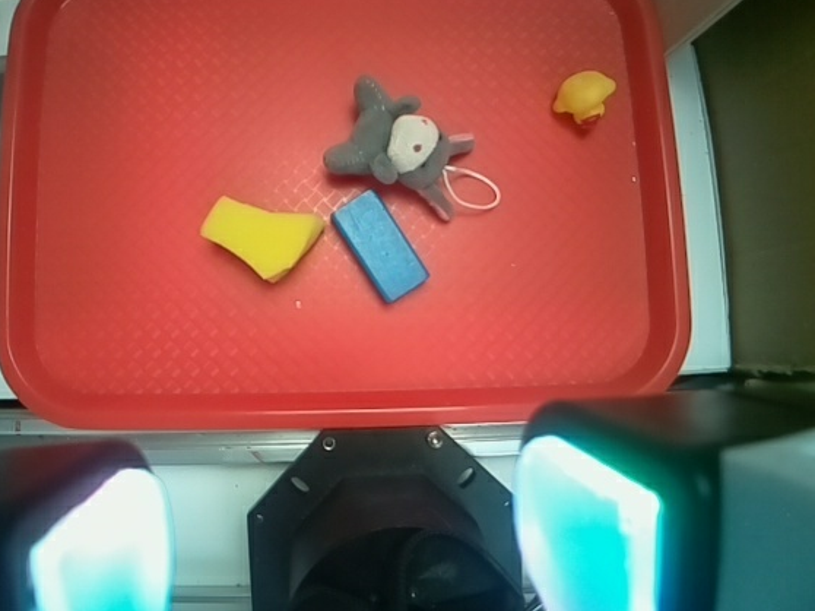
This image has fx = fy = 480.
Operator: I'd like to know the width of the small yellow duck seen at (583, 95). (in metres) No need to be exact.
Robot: 0.03 metres
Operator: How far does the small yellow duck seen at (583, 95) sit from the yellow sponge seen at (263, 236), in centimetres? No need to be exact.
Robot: 20 centimetres
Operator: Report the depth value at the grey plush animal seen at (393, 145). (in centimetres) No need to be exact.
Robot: 26 centimetres
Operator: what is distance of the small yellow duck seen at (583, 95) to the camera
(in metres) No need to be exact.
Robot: 0.27 metres
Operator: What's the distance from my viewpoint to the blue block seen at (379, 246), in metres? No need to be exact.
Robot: 0.27 metres
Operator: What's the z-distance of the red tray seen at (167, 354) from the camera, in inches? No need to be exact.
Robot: 11 inches
